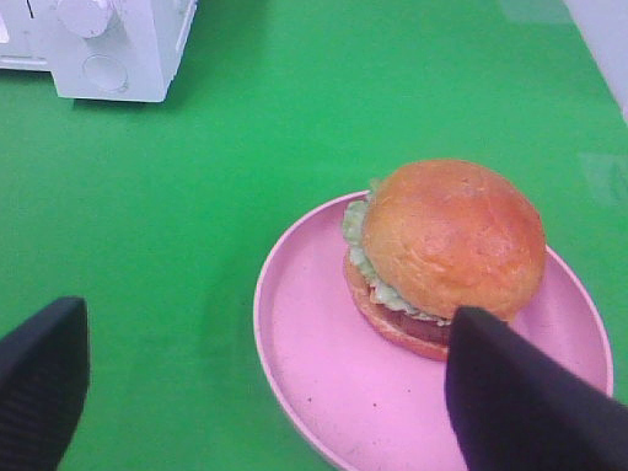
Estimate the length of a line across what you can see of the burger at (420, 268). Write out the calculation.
Physical span ≈ 12.1 cm
Opposite edges: (361, 311), (523, 195)
Span in the image = √((523 - 361)² + (311 - 195)²) = 199 px
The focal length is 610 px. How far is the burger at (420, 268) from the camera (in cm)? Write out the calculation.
Distance = focal length · physical span / span in the image = 610 · 12.1 / 199 = 37.1 cm
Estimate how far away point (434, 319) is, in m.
0.358
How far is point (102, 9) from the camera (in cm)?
44.0
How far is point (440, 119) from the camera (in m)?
0.536
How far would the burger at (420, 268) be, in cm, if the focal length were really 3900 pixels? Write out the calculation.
Distance = focal length · physical span / span in the image = 3900 · 12.1 / 199 = 237.1 cm
